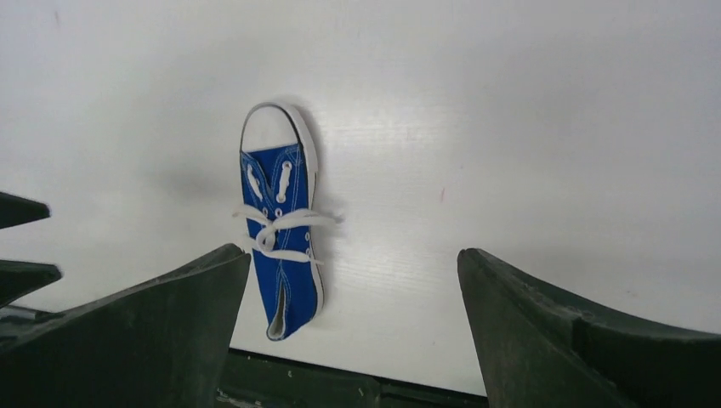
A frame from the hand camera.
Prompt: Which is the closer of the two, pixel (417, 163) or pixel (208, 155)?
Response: Pixel (417, 163).

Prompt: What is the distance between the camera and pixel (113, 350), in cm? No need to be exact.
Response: 7 centimetres.

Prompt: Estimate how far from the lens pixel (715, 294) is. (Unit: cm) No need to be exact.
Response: 32 centimetres.

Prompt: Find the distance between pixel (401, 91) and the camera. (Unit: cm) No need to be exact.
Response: 39 centimetres.

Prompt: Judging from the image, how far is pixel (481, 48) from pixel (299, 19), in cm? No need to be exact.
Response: 20 centimetres.

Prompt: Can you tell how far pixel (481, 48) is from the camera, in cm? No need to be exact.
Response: 36 centimetres.

